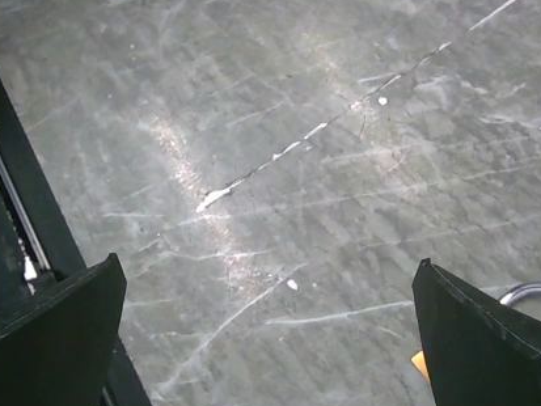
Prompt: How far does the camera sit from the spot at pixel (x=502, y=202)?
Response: Approx. 0.327 metres

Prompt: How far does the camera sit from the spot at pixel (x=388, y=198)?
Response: Approx. 0.347 metres

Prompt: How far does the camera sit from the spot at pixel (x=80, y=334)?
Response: Approx. 0.121 metres

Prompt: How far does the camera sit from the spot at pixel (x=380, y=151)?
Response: Approx. 0.354 metres

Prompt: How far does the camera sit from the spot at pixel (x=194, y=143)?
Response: Approx. 0.393 metres

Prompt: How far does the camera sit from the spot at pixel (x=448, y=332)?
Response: Approx. 0.117 metres

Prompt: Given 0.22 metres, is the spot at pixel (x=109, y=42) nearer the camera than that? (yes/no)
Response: No

